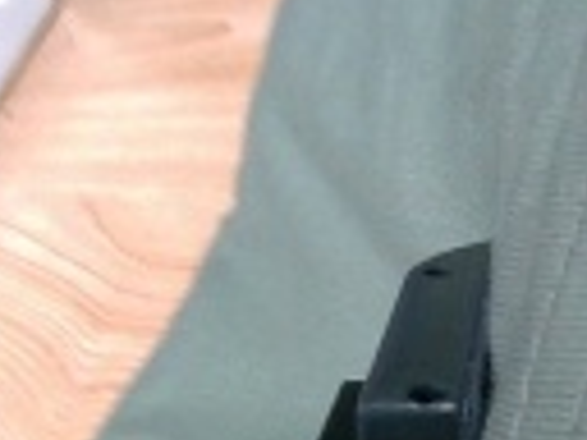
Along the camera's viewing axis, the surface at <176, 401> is 21.4 centimetres out.
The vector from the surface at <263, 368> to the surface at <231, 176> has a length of 6.4 centimetres.
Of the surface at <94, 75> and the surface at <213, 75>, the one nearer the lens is the surface at <213, 75>.
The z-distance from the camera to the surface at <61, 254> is 29.1 centimetres.
